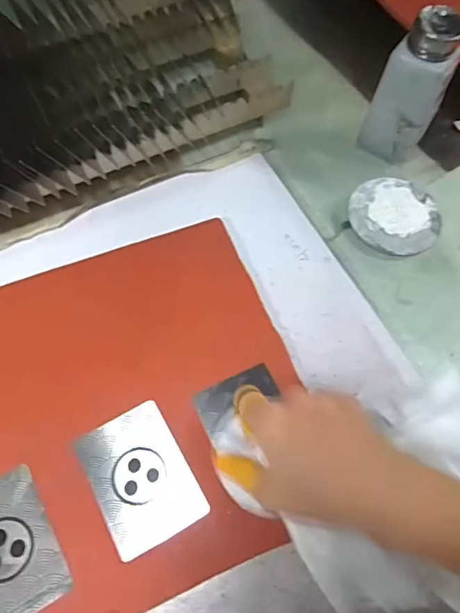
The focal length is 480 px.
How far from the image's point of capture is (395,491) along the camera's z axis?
0.250m

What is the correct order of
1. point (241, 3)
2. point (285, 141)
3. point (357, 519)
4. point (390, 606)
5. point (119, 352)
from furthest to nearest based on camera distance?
point (241, 3) > point (285, 141) > point (119, 352) > point (390, 606) > point (357, 519)

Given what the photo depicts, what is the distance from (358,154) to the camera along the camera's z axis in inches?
19.19

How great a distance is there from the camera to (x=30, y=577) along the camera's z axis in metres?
0.303

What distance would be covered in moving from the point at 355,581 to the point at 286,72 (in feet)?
1.635

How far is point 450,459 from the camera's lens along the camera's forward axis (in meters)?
0.309

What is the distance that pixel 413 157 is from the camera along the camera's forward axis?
19.38 inches

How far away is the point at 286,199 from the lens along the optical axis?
45.5 cm

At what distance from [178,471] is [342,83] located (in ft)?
1.494

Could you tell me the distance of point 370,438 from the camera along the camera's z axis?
0.264 metres

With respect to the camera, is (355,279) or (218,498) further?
(355,279)

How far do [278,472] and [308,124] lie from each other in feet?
1.209

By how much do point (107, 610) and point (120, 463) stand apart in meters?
0.088

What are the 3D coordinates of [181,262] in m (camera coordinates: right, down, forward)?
(-0.043, -0.039, 0.425)

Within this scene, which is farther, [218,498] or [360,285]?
[360,285]

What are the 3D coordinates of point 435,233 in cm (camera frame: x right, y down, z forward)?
(19.1, -6.8, 44.2)

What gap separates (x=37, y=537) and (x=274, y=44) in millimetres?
556

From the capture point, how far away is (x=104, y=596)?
11.95 inches

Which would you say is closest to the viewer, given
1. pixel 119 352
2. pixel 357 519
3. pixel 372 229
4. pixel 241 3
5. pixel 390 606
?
pixel 357 519

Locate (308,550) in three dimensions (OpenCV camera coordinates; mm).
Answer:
(49, 154, 300)

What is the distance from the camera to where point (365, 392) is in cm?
36.9

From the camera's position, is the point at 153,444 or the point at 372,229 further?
the point at 372,229

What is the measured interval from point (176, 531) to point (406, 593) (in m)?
0.150
